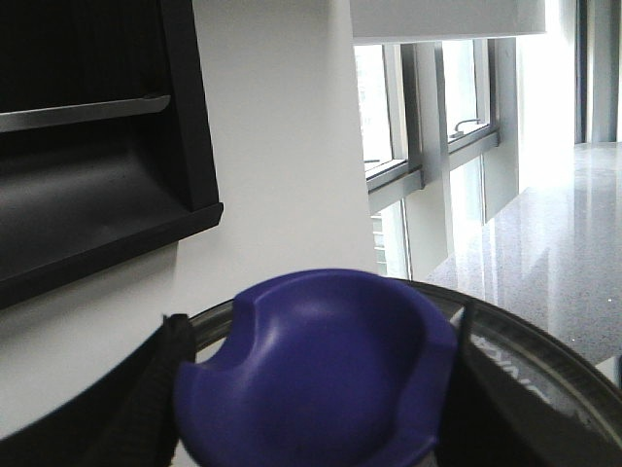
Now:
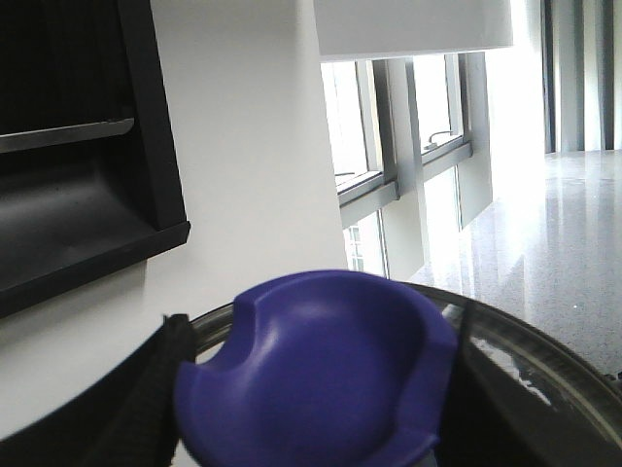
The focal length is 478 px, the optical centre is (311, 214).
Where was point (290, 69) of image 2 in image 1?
[322, 50]
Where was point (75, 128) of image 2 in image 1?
[112, 105]
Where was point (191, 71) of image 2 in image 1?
[225, 50]
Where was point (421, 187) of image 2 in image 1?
[446, 176]
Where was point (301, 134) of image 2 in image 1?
[332, 118]
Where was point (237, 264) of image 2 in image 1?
[266, 248]
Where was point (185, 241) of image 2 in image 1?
[217, 223]
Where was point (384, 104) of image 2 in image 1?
[411, 90]
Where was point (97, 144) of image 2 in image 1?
[132, 122]
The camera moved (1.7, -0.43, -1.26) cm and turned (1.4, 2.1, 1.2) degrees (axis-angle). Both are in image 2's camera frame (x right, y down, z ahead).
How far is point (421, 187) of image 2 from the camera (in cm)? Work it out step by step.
Match in image 1: (446, 176)
Lens distortion: small
Corrected for the turn = (446, 176) rotated by (-1.4, -2.1, -1.2) degrees = (426, 185)
Parallax in x = 426 - 421 = 5 px, too small to triangulate
Estimated depth ≈ 174.7 cm
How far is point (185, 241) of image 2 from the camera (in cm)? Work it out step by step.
Match in image 1: (217, 223)
Lens distortion: small
Corrected for the turn = (217, 223) rotated by (-1.4, -2.1, -1.2) degrees = (199, 237)
Parallax in x = 199 - 185 = 14 px
Pixels from centre = 199 - 311 = -112 px
Depth = (focal length * move right - pixels from centre * move ahead) / parallax = (478 * 1.7 - (-112) * (-1.26)) / 14 = (812.6 - 141.12) / 14 = 671.48 / 14 = 48.0 cm
